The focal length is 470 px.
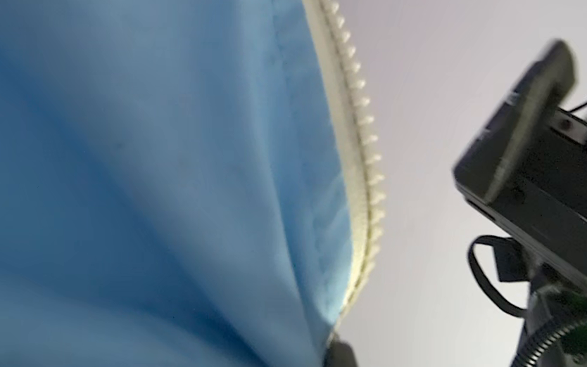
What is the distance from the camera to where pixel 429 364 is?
0.774 meters

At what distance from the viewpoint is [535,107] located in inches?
6.69

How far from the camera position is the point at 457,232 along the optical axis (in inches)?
29.74

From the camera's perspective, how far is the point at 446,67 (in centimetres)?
73.7

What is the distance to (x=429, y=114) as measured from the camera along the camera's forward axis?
0.748 m

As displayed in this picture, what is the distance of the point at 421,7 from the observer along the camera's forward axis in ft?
2.409

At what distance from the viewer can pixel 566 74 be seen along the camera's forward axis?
0.165 metres

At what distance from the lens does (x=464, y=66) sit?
0.732 meters

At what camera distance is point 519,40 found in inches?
28.08
